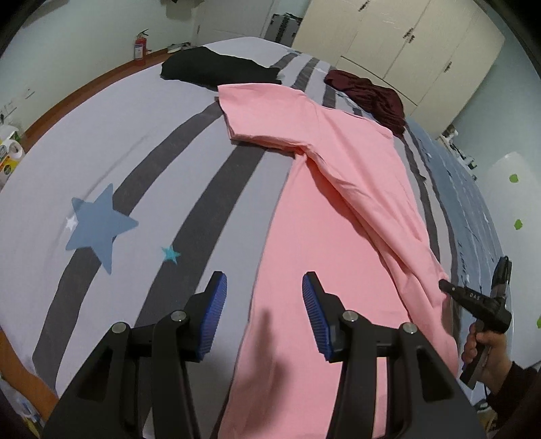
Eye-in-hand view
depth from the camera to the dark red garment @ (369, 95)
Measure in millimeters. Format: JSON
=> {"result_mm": 557}
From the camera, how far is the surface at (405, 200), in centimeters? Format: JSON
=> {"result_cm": 34.0}
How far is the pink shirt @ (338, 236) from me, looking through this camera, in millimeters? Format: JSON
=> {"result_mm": 253}
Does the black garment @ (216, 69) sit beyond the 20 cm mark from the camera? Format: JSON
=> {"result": true}
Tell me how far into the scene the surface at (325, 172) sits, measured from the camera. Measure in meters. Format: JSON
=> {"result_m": 0.287}
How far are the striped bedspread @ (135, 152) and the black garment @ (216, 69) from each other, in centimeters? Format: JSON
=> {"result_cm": 27.3}
